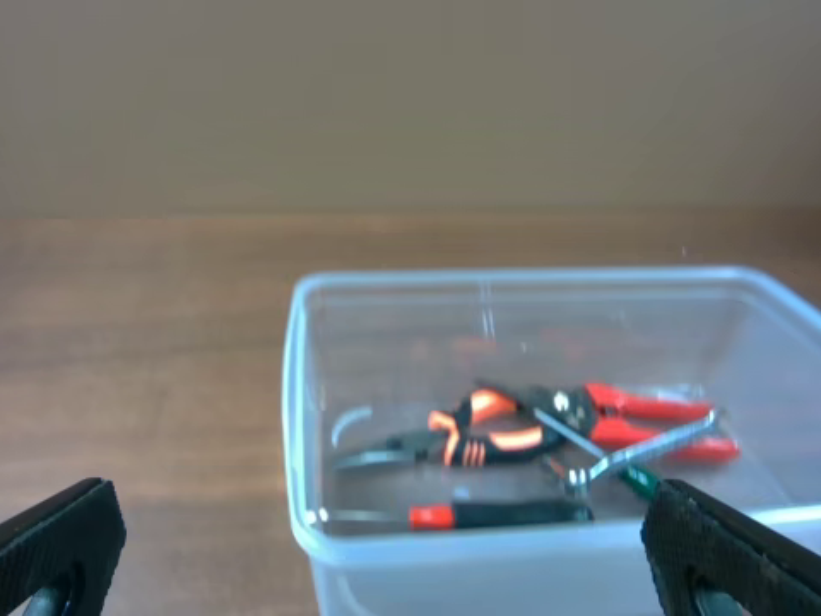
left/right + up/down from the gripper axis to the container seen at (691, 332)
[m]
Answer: right by 0.212 m, then down by 0.113 m
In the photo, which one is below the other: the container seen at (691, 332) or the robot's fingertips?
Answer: the robot's fingertips
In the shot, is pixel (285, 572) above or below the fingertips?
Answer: below
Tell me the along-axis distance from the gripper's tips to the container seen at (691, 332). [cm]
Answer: ~27.1 cm
